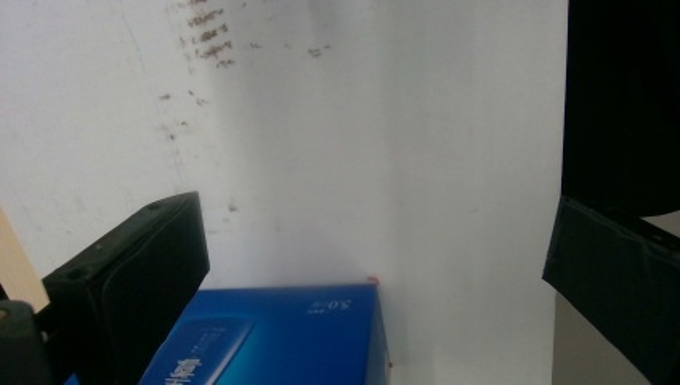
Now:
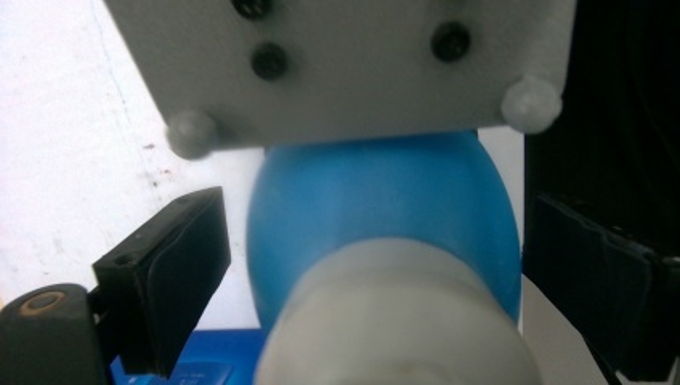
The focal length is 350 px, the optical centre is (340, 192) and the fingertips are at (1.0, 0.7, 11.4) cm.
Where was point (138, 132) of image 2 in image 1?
[153, 82]
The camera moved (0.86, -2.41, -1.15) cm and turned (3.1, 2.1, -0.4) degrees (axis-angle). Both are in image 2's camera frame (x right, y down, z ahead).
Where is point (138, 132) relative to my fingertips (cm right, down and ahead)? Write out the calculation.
In image 1: (153, 82)
Lens distortion: small
Without the rotation = (153, 82) rotated by (-3.1, -2.1, 0.4) degrees = (140, 99)
Shift in y = 99 - 132 = -33 px
Pixels from centre = 99 - 192 = -93 px
Depth = (focal length × move down - pixels from centre × move ahead) / shift = (350 × (-2.41) - (-93) × (-1.15)) / (-33) = (-843.5 - 106.95) / (-33) = -950.45 / (-33) = 28.8 cm
Right of the camera ≈ -16.8 cm
Down from the camera ≈ -5.0 cm
Offset = (right, down, depth) - fingertips = (-16.8, -5.0, 28.8) - (1.0, 0.7, 11.4) = (-17.8, -5.7, 17.4) cm
Between the fingers? no
